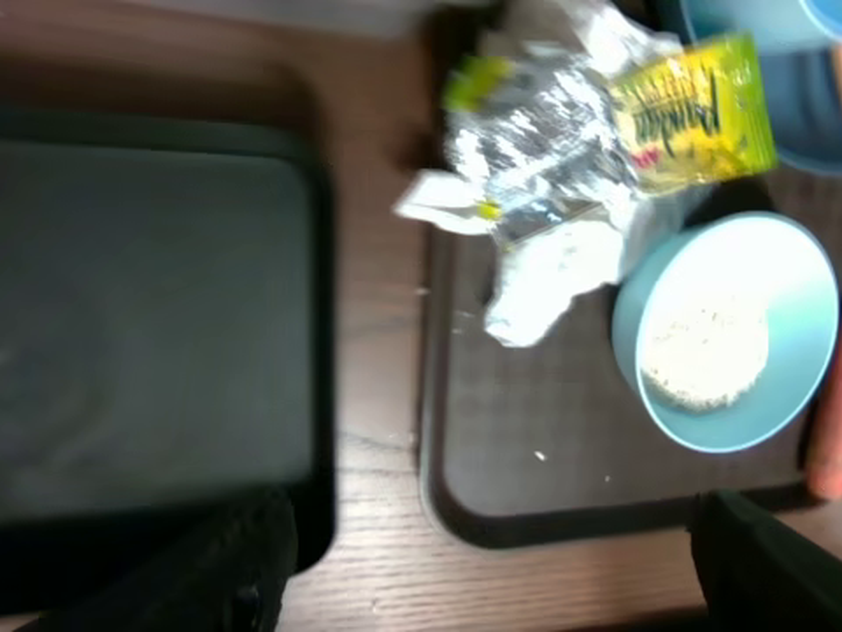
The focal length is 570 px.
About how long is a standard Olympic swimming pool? 50 metres
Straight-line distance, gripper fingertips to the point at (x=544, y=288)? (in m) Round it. roughly 0.19 metres
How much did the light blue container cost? Can't tell from the photo.
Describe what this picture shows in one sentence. Two dark trays sit on a wooden surface, and the right one holds crumpled shiny wrappers and a light blue container with pale grainy contents.
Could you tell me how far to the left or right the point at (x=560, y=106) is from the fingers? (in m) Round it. right by 0.03 metres
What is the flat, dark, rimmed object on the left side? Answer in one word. Tray
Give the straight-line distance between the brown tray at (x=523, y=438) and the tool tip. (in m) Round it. roughly 0.22 metres
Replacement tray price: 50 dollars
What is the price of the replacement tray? 50 dollars
